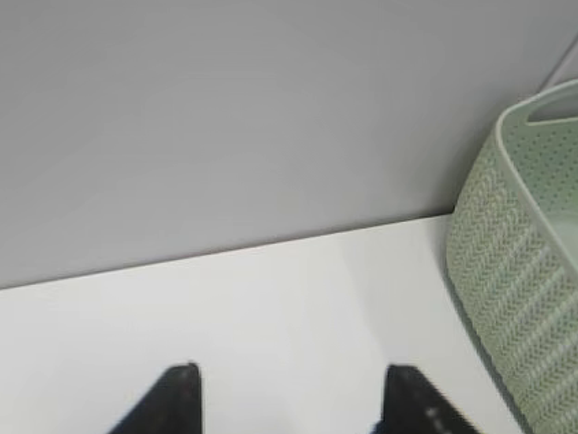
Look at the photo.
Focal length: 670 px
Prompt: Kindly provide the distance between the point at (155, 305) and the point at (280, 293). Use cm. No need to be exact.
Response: 6

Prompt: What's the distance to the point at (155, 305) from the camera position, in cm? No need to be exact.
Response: 30

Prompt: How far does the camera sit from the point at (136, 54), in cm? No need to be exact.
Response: 22

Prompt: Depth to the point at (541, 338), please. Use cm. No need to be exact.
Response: 29

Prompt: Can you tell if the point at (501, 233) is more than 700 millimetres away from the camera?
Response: no

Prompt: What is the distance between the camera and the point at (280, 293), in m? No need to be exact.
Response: 0.33

